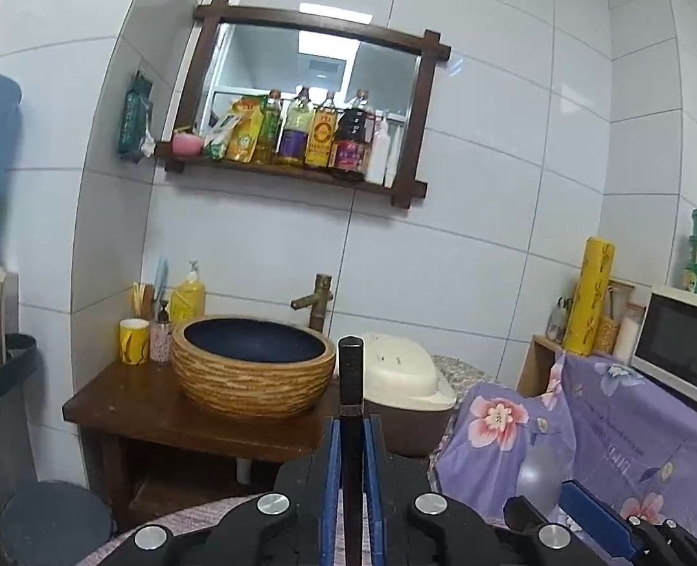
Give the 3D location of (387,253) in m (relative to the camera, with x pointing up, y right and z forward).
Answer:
(0.087, 0.112, 1.160)

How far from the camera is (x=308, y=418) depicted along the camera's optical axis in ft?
2.719

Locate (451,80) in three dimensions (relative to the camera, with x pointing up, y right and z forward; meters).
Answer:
(0.642, 0.317, 1.104)

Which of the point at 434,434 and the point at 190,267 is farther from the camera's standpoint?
the point at 190,267

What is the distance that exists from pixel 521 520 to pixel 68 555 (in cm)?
84.5

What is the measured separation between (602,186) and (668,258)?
1.398 ft

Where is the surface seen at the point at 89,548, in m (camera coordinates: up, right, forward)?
(-0.518, -0.536, 0.542)

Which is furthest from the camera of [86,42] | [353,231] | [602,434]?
[353,231]

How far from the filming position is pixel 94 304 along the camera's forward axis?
31.12 inches

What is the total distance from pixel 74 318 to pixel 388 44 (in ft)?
3.643

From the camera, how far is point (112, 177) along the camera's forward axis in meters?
0.783

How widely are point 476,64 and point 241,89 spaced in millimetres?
732

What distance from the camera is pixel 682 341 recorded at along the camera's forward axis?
723 millimetres

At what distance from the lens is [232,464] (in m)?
0.980

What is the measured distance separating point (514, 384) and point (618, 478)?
597mm

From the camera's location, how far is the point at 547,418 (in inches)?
32.08

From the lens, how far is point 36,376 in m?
0.683

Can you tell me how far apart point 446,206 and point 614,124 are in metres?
0.794

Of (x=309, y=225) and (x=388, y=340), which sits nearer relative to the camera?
(x=388, y=340)

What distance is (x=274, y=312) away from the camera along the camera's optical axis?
114.1 cm

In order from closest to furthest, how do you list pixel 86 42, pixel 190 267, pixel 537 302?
pixel 86 42, pixel 190 267, pixel 537 302

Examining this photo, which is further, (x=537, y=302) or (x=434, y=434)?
(x=537, y=302)

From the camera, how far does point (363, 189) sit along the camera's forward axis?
1054mm
